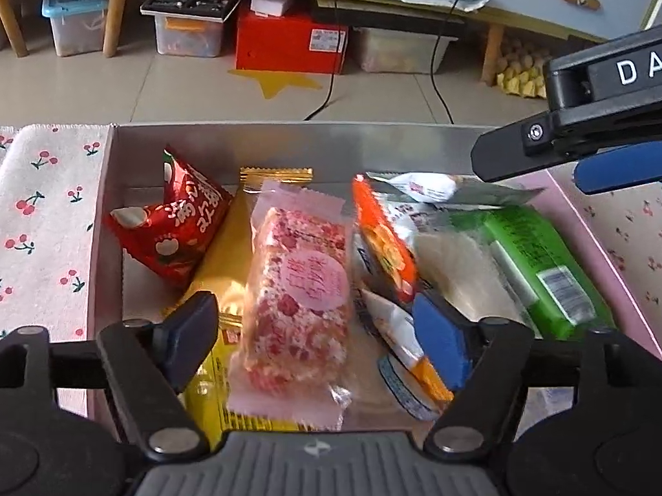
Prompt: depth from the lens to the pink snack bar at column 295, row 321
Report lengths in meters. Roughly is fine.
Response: The pink snack bar at column 295, row 321 sits about 0.16 m away.

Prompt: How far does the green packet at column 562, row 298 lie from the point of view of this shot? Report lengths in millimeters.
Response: 194 mm or so.

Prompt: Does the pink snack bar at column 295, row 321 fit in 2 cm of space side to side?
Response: No

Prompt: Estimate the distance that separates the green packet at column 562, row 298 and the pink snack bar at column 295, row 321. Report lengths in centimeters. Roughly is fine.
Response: About 12 cm apart.

